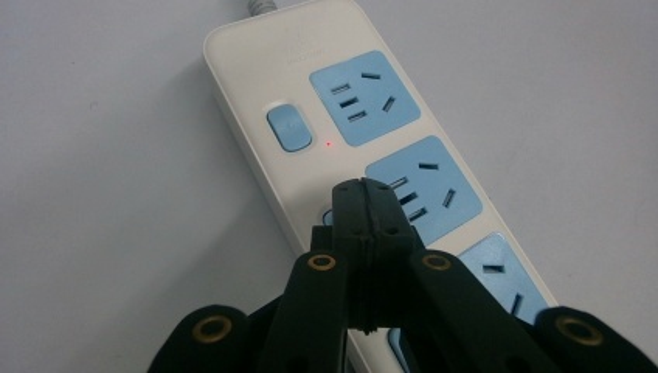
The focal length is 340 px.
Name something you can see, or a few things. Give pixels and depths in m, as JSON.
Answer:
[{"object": "small red light", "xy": [329, 143], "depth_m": 0.120}, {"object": "blue switch", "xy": [287, 126], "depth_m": 0.120}]

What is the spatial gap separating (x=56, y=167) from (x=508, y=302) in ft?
0.569

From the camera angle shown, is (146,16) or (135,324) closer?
(135,324)

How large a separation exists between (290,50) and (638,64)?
0.724ft

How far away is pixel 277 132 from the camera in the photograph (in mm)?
118

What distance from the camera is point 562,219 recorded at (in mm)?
163

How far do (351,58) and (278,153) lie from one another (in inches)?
1.95

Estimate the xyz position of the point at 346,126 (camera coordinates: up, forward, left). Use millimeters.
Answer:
(22, 123, -6)

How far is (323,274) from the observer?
68mm

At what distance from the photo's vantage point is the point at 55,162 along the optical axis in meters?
0.129

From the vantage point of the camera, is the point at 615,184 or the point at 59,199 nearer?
the point at 59,199

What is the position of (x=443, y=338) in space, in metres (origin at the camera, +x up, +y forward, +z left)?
(-0.026, 0.057, -0.019)

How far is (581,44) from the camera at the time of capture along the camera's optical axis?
203mm

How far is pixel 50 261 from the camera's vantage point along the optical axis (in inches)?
4.68

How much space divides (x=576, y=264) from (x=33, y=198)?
0.230 meters

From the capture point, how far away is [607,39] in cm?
20.8

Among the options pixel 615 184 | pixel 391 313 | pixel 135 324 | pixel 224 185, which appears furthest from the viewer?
pixel 615 184

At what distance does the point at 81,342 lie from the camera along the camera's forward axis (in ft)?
0.372
